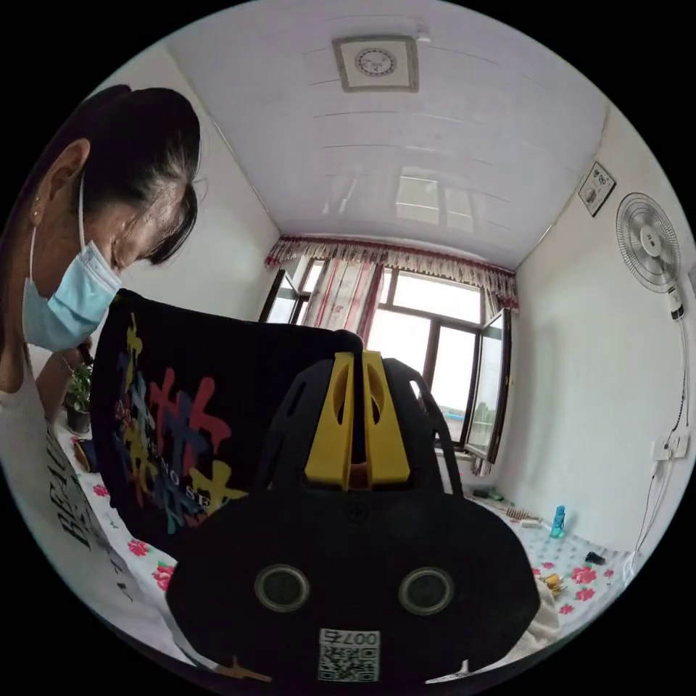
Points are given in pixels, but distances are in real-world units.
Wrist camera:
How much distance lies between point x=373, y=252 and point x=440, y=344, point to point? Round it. 6 feet
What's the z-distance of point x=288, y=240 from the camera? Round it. 10 feet
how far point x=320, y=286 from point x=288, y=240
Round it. 4 feet
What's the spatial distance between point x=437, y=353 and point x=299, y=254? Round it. 9 feet
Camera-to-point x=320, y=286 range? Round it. 10 feet
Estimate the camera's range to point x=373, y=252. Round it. 10 feet
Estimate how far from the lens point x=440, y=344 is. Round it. 9 feet
